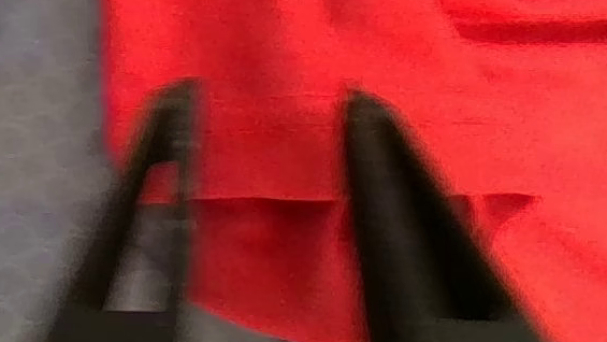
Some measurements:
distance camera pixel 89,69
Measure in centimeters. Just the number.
14.5
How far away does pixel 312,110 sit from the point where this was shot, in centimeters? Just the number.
13.6
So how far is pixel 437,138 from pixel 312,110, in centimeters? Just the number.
2.8
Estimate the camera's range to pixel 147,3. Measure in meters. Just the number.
0.137
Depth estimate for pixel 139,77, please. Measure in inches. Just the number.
5.4
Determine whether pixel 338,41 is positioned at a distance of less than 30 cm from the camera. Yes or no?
yes
